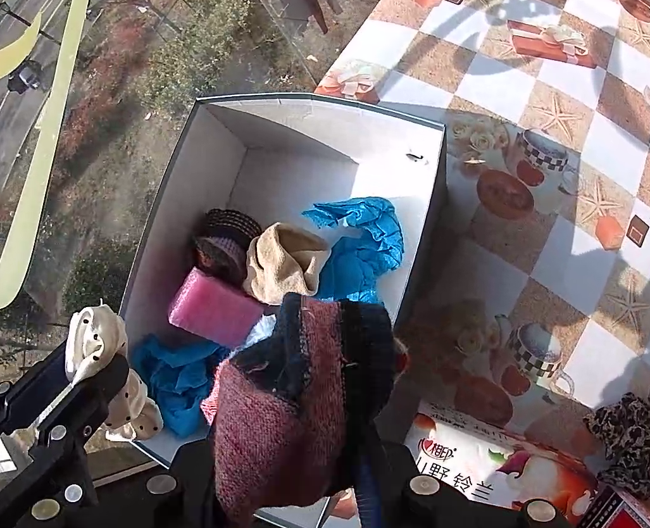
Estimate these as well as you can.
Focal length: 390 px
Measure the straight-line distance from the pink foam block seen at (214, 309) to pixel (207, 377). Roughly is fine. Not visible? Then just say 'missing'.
3 inches
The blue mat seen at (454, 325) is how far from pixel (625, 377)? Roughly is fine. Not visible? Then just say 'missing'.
missing
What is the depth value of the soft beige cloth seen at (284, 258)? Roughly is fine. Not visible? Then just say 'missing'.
11 inches
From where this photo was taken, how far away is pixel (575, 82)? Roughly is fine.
12 inches
